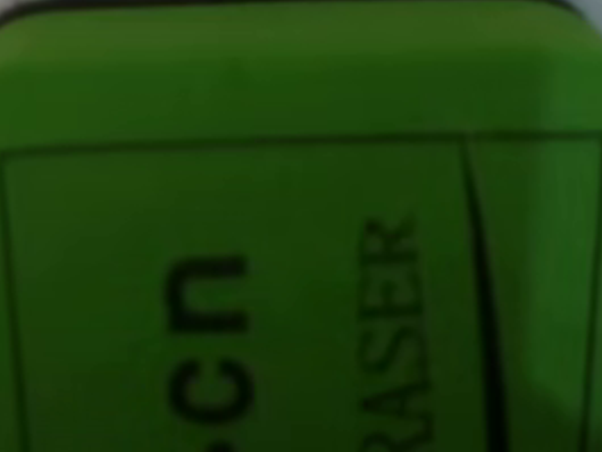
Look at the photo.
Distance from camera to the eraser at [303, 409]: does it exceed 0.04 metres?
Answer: yes
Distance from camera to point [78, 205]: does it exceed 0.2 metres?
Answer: no
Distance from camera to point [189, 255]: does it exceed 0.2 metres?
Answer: no
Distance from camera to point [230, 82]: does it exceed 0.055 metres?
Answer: yes
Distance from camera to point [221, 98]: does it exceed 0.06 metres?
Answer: yes
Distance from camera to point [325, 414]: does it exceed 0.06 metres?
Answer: yes
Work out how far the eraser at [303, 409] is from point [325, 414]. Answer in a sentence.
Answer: The vector from the eraser at [303, 409] to point [325, 414] has a length of 0.002 metres.
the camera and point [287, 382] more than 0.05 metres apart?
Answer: yes
